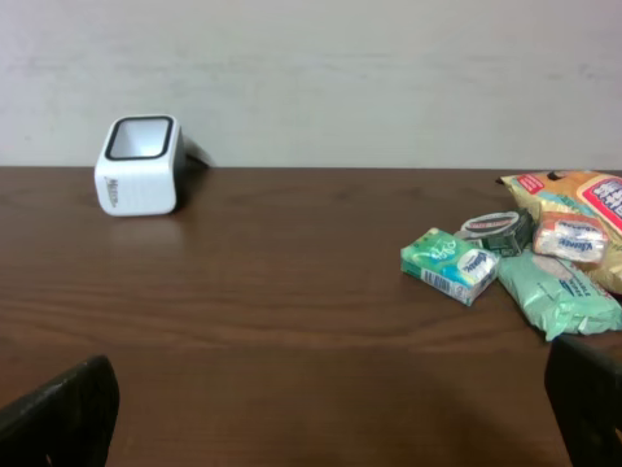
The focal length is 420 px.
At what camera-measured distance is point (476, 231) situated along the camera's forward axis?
408 mm

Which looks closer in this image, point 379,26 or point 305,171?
point 379,26

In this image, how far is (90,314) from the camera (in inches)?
14.11

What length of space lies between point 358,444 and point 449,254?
0.613 feet

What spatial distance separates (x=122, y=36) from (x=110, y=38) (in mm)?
15

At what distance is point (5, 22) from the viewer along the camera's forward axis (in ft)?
1.71

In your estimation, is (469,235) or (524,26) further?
(524,26)

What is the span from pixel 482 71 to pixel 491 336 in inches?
13.90

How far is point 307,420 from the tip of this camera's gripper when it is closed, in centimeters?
19.5

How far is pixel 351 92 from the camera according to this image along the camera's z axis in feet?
1.77

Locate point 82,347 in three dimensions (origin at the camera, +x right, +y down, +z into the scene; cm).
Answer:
(-17.6, 8.8, 32.7)

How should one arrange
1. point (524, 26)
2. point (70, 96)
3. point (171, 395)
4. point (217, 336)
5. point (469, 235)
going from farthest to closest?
point (70, 96), point (524, 26), point (469, 235), point (217, 336), point (171, 395)

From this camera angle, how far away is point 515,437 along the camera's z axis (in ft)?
0.84

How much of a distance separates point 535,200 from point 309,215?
246 millimetres

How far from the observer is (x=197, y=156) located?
1.968 ft

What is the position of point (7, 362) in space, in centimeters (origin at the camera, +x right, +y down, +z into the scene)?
(-22.6, 9.6, 31.6)

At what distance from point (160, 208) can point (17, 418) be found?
430 mm

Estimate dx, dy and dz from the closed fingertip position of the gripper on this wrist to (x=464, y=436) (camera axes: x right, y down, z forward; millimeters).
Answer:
(93, 92, 163)

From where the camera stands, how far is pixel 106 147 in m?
0.48

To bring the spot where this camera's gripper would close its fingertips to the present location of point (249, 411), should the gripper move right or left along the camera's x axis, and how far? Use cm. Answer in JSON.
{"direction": "left", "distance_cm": 4.2}

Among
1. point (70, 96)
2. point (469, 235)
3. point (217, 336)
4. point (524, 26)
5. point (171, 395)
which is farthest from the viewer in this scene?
point (70, 96)

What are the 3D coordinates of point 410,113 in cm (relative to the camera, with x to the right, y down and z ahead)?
(13.2, -15.9, 55.3)

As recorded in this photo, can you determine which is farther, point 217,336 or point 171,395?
point 217,336

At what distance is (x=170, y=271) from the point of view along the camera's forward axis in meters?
0.41

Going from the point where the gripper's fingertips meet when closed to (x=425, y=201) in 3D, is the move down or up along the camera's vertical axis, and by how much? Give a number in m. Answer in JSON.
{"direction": "up", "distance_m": 0.074}

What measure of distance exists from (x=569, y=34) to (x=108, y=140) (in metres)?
0.56

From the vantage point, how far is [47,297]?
0.38 metres
